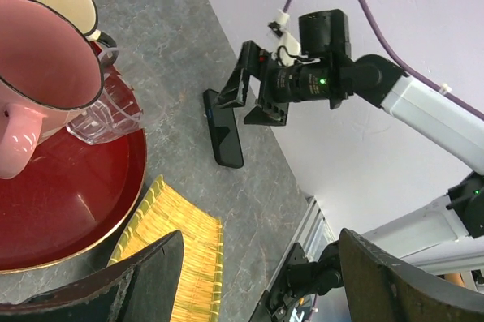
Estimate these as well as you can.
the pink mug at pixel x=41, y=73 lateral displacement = 18.2 cm left.
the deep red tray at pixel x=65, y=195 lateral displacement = 20.7 cm left.
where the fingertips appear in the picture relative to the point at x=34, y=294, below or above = Above.
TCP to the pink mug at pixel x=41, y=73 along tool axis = 16.3 cm.
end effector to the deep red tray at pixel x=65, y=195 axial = 13.1 cm.
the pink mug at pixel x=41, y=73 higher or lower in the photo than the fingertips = Higher.
